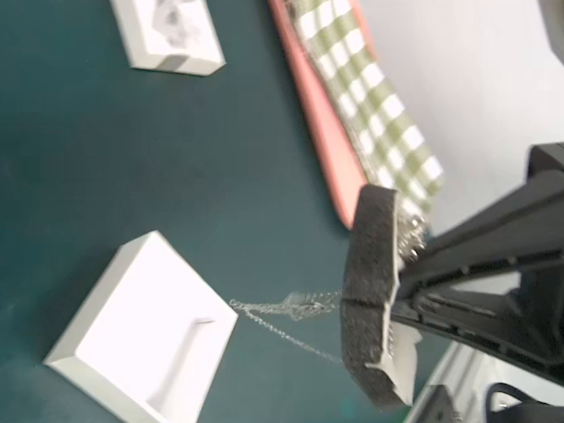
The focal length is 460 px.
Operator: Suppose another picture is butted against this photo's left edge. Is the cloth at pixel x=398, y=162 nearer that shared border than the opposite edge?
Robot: No
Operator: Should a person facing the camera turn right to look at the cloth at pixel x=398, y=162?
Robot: No
